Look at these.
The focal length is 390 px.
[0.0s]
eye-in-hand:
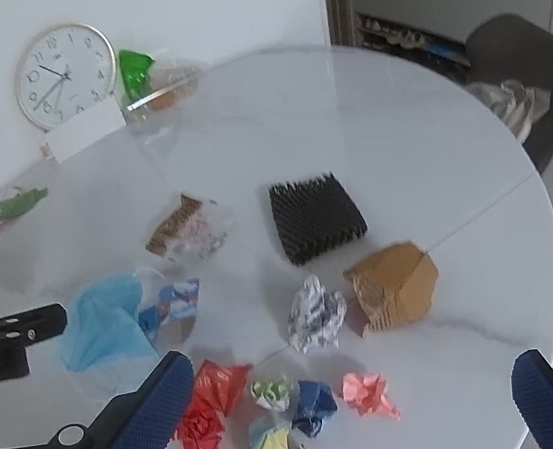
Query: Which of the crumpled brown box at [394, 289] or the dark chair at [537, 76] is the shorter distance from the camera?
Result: The crumpled brown box
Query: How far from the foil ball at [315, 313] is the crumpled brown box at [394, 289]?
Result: 74mm
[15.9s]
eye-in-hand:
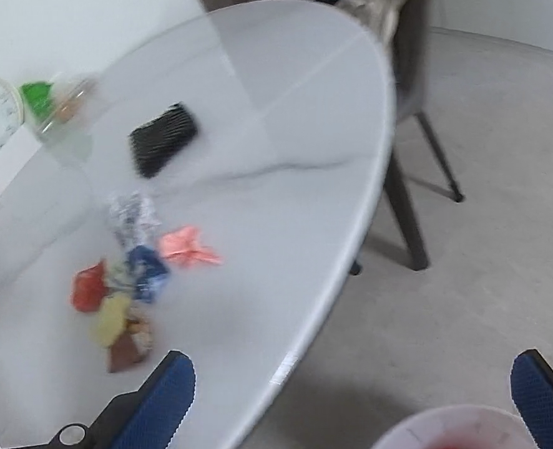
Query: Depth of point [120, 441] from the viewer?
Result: 72mm
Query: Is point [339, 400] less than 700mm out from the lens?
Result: No
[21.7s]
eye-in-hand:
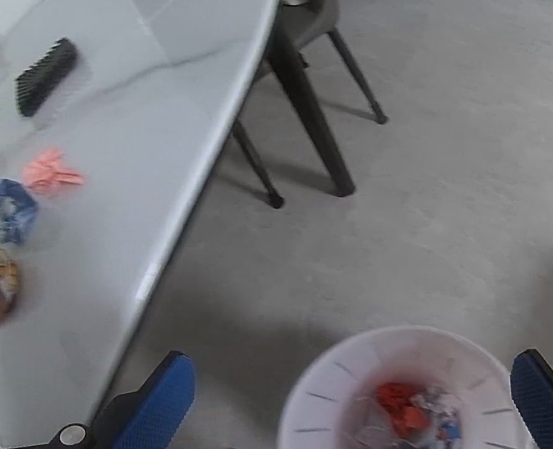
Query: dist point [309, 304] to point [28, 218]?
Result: 770mm
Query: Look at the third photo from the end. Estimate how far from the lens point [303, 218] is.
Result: 461mm
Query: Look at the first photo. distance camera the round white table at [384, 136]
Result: 588mm
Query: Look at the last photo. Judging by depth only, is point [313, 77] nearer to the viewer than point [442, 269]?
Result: No
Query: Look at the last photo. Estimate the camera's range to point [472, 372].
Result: 361mm
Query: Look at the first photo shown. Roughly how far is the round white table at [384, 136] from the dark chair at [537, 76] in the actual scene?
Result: 496mm
